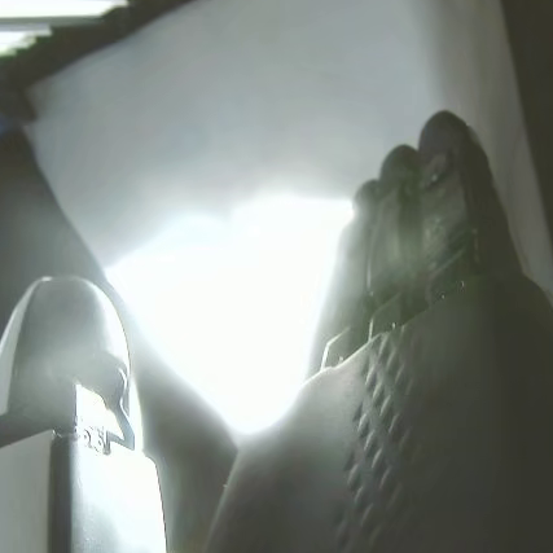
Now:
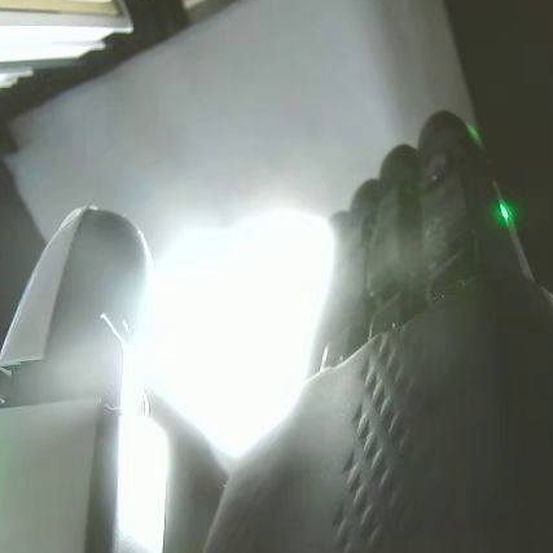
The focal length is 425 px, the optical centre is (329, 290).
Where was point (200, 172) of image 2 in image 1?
[223, 145]
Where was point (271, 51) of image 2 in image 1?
[303, 13]
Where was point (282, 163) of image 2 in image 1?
[311, 137]
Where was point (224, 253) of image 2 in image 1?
[246, 231]
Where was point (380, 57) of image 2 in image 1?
[422, 22]
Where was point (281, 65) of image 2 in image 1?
[314, 29]
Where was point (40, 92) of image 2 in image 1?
[60, 55]
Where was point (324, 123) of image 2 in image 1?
[357, 94]
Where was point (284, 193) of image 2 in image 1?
[311, 169]
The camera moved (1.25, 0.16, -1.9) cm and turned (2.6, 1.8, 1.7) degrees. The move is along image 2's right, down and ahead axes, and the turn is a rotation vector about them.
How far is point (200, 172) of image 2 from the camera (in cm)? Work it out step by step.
In image 1: (223, 145)
Lens distortion: small
With the camera's turn undone = (223, 145) rotated by (-2.6, -1.8, -1.7) degrees = (206, 168)
Disparity in x = 206 − 200 = 6 px, too small to triangulate
Estimated depth ≈ 46.2 cm
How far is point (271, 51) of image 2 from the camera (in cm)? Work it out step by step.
In image 1: (303, 13)
Lens distortion: small
With the camera's turn undone = (303, 13) rotated by (-2.6, -1.8, -1.7) degrees = (283, 40)
Disparity in x = 283 − 271 = 12 px
Pixels from centre = 283 − 329 = -46 px
Depth = (focal length × move right − pixels from centre × move ahead) / disparity = (425 × 1.25 − (-46) × (-1.9)) / 12 = (531.25 − 87.4) / 12 = 443.85 / 12 = 37.0 cm
